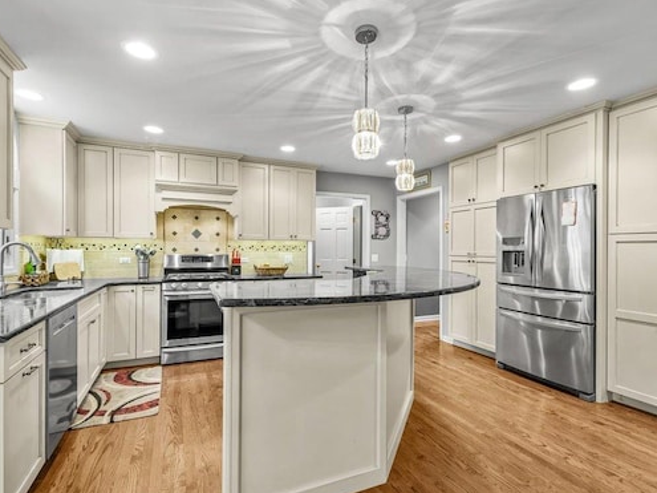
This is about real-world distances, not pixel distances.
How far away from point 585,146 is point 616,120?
0.28 meters

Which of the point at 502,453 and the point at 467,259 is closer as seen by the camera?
the point at 502,453

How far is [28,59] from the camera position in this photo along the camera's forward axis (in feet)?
7.64

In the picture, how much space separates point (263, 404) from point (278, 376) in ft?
0.46

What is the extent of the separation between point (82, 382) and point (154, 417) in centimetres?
69

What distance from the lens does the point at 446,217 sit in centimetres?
509

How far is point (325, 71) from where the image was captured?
2.47 m

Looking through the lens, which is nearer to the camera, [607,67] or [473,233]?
[607,67]

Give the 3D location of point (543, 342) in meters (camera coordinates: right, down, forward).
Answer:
(2.08, 0.93, 3.40)

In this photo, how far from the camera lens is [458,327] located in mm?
4673

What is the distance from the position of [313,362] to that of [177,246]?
11.3ft

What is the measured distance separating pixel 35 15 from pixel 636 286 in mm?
4505

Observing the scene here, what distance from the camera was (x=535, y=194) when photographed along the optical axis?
353 centimetres

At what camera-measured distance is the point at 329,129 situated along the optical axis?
367 cm

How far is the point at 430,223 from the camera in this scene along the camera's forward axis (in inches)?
257

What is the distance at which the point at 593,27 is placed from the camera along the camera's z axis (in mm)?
1986

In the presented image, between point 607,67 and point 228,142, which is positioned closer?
point 607,67

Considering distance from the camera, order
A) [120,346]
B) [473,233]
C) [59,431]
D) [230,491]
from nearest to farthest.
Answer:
1. [230,491]
2. [59,431]
3. [120,346]
4. [473,233]

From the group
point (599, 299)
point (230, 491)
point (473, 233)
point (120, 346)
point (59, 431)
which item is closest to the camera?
point (230, 491)

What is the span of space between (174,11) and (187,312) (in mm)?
2996

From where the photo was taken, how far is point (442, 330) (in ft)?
16.4

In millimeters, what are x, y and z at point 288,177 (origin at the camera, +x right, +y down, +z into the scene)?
(-569, -981, 5009)

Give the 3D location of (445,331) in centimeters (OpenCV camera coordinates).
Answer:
(165, 120, 496)
